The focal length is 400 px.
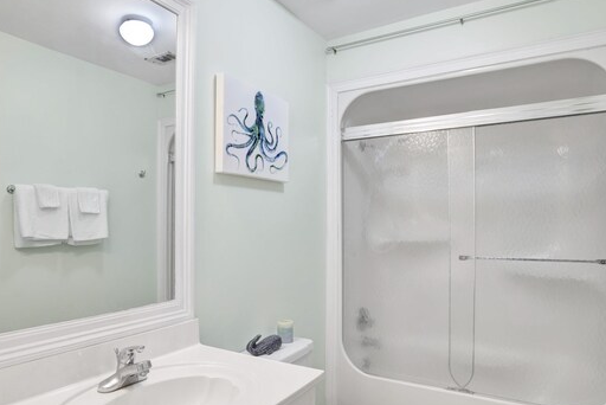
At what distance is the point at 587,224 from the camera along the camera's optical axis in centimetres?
210

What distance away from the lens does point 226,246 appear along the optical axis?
168cm

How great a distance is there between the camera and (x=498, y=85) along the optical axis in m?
2.47

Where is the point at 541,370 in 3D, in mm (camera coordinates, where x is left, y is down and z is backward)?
(-1218, 861, -2132)

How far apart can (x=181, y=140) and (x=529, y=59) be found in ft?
5.68

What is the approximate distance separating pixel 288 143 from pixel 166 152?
31.1 inches

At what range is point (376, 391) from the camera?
234 centimetres

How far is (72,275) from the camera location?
1.11 m

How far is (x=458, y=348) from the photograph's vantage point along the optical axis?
231cm

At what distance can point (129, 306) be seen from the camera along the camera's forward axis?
50.2 inches

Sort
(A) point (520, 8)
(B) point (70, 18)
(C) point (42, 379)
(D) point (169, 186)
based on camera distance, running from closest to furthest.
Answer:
(C) point (42, 379) → (B) point (70, 18) → (D) point (169, 186) → (A) point (520, 8)

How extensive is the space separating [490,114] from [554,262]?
32.8 inches

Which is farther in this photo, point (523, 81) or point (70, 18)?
point (523, 81)

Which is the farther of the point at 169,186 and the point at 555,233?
the point at 555,233

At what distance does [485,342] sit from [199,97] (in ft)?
6.41

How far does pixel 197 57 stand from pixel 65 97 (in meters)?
0.58

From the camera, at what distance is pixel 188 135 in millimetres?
1496

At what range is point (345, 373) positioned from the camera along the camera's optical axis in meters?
2.43

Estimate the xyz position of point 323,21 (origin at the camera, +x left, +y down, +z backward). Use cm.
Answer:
(-11, -101, -234)

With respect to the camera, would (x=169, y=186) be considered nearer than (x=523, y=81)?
Yes

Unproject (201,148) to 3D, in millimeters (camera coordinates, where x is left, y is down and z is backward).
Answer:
(402, -212, -1585)

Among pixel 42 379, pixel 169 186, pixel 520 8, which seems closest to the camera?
pixel 42 379

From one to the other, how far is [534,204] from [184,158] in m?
1.82
